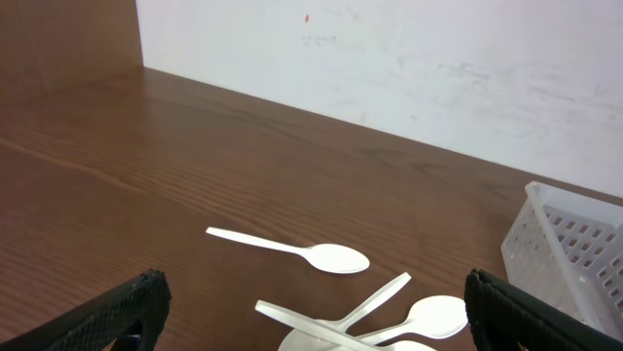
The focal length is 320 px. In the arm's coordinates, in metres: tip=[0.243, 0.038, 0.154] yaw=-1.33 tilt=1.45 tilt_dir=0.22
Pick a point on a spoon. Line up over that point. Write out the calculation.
Spoon: at (332, 257)
Spot straight below the gripper: below the picture
Gap right in the picture ≈ 0.048 m
Gap up in the picture ≈ 0.159 m
Picture right, in the arm's axes = (cos(yaw), sin(yaw)) = (cos(-1.33), sin(-1.33)) = (0.238, -0.971)
Picture up, in the arm's axes = (-sin(yaw), cos(yaw)) = (0.971, 0.238)
Move = gap right * picture right + gap up * picture up = 0.048 * (0.238, -0.971) + 0.159 * (0.971, 0.238) = (0.166, -0.009) m
Target = tip + move = (0.243, 0.038) + (0.166, -0.009) = (0.409, 0.029) m
Length of the move = sqrt(0.166^2 + (-0.009)^2) = 0.166 m
Lined up already (within 0.02 m)? 0.166 >= 0.02, so no
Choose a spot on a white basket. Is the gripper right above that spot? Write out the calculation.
White basket: at (587, 267)
Spot straight below the gripper: below the picture
Gap right in the picture ≈ 0.353 m
Gap up in the picture ≈ 0.188 m
Picture right, in the arm's axes = (cos(yaw), sin(yaw)) = (cos(-1.33), sin(-1.33)) = (0.238, -0.971)
Picture up, in the arm's axes = (-sin(yaw), cos(yaw)) = (0.971, 0.238)
Move = gap right * picture right + gap up * picture up = 0.353 * (0.238, -0.971) + 0.188 * (0.971, 0.238) = (0.267, -0.298) m
Target = tip + move = (0.243, 0.038) + (0.267, -0.298) = (0.510, -0.260) m
Length of the move = sqrt(0.267^2 + (-0.298)^2) = 0.400 m
Lined up (within 0.02 m)? 0.400 >= 0.02, so no
